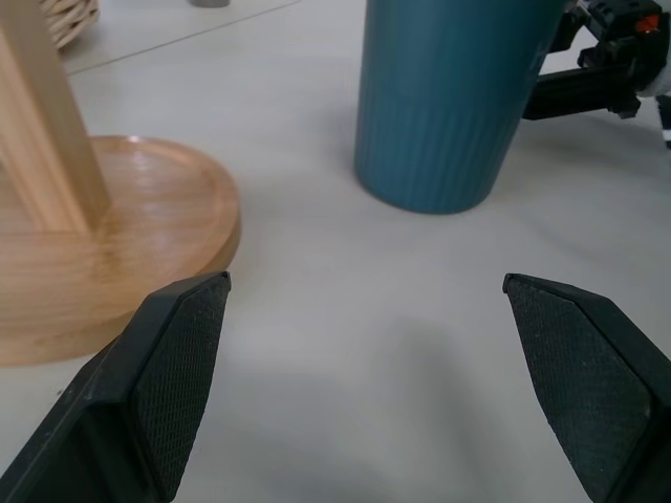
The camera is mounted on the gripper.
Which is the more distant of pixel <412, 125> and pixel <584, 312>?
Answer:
pixel <412, 125>
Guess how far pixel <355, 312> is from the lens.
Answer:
about 6 in
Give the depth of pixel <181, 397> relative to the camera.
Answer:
about 3 in
